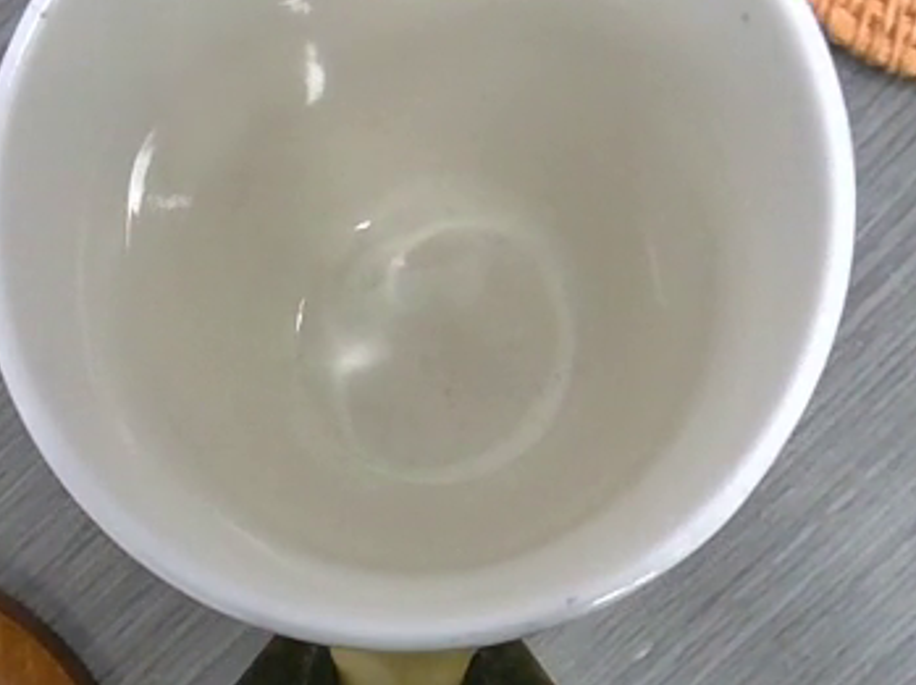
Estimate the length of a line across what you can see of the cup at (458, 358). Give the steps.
True size ≈ 7.5 cm
Edges: (8, 53), (714, 532)
Size in the image = √((714 - 8)² + (532 - 53)²) = 853 px
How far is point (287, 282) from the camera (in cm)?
13.9
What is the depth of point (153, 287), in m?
0.116
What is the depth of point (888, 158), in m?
0.226
